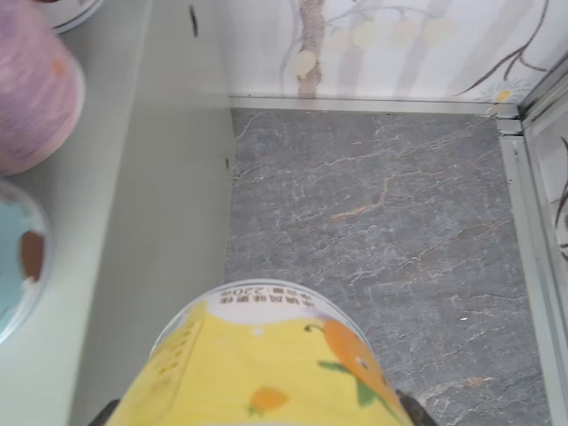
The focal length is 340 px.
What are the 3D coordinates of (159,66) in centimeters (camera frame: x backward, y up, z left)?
(-19.8, 8.1, 7.4)

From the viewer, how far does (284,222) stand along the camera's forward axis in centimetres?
51.3

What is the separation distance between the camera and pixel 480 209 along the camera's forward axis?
534mm

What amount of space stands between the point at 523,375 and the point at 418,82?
0.44m

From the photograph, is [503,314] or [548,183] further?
[548,183]

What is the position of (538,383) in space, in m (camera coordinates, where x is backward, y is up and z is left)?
(-0.453, -0.209, -0.328)

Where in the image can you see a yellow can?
(267, 381)

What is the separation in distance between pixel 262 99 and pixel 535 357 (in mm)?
540

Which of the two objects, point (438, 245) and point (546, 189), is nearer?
point (438, 245)

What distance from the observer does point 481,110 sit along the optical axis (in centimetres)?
61.4

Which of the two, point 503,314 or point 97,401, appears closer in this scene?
point 97,401

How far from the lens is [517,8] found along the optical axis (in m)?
0.48

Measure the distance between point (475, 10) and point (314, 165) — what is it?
28.3 cm

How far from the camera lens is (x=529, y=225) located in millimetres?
538

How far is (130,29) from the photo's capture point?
17.6cm

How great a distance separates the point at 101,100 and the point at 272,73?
449 mm

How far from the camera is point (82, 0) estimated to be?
6.67 inches

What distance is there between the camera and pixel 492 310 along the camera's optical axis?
483 millimetres
